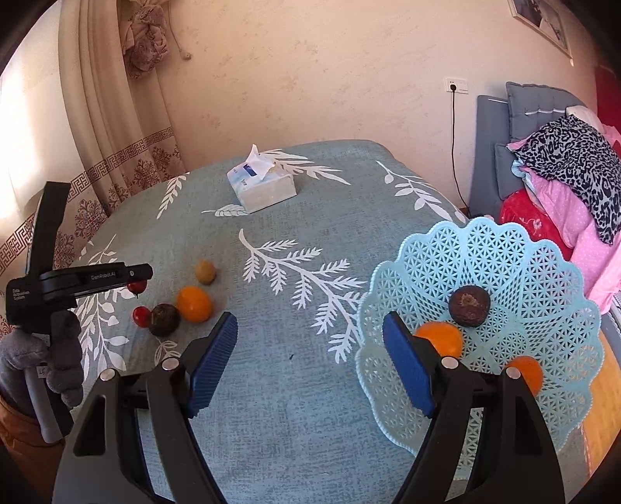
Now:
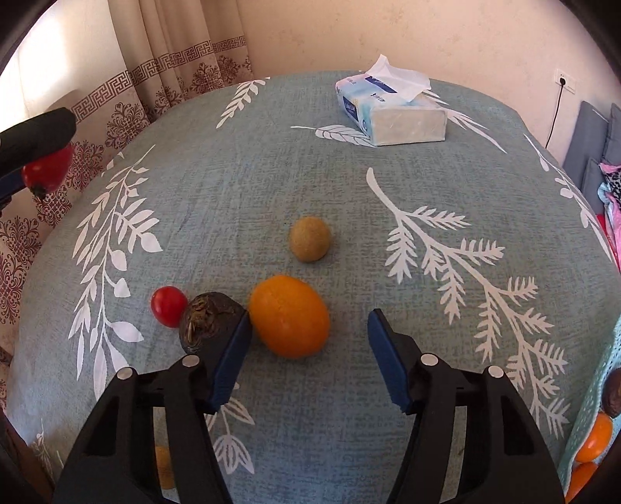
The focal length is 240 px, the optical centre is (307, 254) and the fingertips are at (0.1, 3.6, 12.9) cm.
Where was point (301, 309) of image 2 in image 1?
[197, 299]
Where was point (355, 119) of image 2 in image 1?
[238, 198]
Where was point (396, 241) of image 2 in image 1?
[249, 263]
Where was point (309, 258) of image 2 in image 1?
[206, 281]
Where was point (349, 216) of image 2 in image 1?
[226, 258]
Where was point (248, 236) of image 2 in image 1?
[179, 279]
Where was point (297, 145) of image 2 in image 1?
[203, 224]
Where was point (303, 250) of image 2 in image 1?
[200, 277]
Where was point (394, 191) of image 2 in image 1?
[253, 238]
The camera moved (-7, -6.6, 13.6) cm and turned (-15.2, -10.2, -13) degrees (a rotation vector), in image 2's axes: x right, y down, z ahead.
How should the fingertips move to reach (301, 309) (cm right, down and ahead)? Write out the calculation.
Same point in image 1: (197, 299)
Lens distortion: small
Corrected for the turn = (197, 299) rotated by (15.2, 10.2, 13) degrees = (246, 215)
Disparity in y = 215 - 309 = -94 px
Pixels from centre = 215 - 254 = -39 px
Depth = (focal length × move down - pixels from centre × move ahead) / disparity = (240 × (-6.6) - (-39) × 13.6) / (-94) = (-1584 - (-530.4)) / (-94) = -1053.6 / (-94) = 11.2 cm
Right of the camera = (x - centre x) × depth / focal length = (301 - 307) × 11.2 / 240 = -0.3 cm
Down from the camera = (y - centre y) × depth / focal length = (309 - 254) × 11.2 / 240 = 2.6 cm
Offset = (right, down, depth) - fingertips = (-0.3, 2.6, 11.2) - (0.1, 3.6, 12.9) = (-0.4, -1.0, -1.7) cm
Would the fingertips close on that exact spot? maybe
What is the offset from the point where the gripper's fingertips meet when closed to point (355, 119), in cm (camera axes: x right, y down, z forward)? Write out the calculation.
Same point in image 1: (238, 198)
Lens distortion: too large to triangulate
Estimated depth ≈ 23.8 cm
Right of the camera ≈ 5.4 cm
Down from the camera ≈ -15.4 cm
Offset = (right, down, depth) - fingertips = (5.4, -15.4, 23.8) - (0.1, 3.6, 12.9) = (5.3, -19.0, 10.9) cm
Would the fingertips close on that exact spot? no
